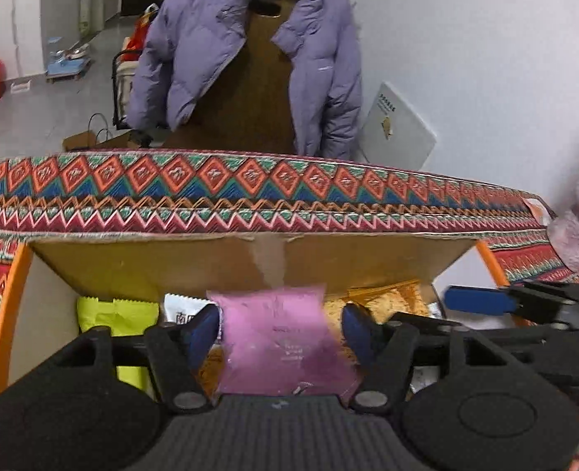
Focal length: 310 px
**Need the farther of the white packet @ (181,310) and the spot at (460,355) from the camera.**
The white packet @ (181,310), it's more distant.

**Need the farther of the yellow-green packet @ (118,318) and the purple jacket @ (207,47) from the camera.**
The purple jacket, it's more distant.

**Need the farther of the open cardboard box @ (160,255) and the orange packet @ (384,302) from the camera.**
The orange packet, it's more distant.

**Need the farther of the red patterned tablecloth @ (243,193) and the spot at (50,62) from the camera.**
The spot at (50,62), it's more distant.

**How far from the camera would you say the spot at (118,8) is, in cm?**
I'd say 279.9 centimeters.

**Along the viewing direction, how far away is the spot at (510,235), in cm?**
The spot at (510,235) sits about 37.3 centimeters away.

